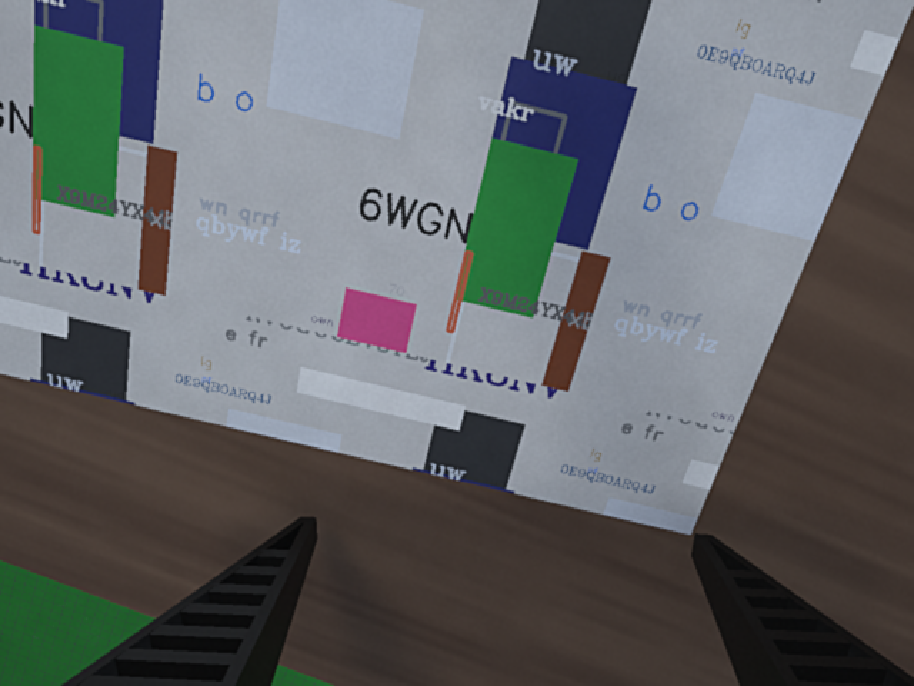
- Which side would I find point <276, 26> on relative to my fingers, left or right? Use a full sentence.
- The side of the gripper that point <276, 26> is on is the left.
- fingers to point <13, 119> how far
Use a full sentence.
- The straight-line distance between the gripper tips and point <13, 119> is 12.9 centimetres.
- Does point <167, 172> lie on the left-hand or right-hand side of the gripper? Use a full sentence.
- The side of the gripper that point <167, 172> is on is the left.
